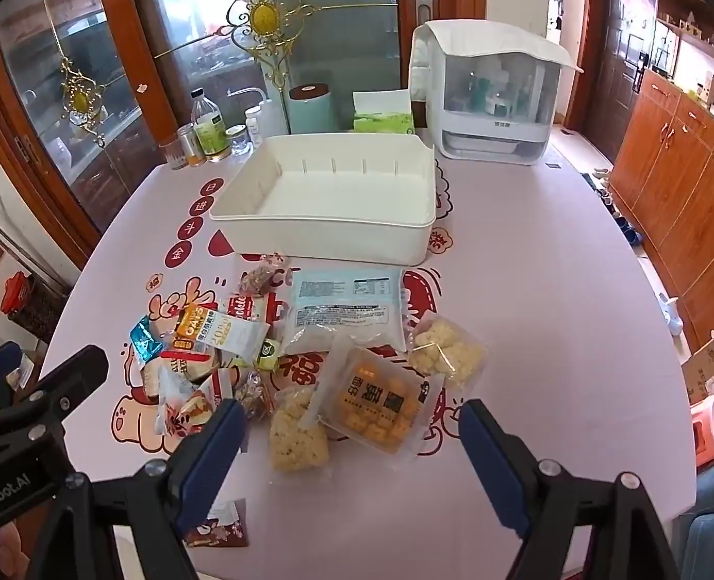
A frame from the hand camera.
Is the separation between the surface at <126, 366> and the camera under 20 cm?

nope

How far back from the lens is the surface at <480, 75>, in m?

The surface at <480, 75> sits about 0.456 m away.

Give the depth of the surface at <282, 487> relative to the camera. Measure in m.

Approximately 0.275 m.

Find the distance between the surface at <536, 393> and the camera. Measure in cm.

31.4 cm from the camera.

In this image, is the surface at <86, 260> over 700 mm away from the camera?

yep

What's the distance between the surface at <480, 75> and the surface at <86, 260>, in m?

It comes to 1.606 m.

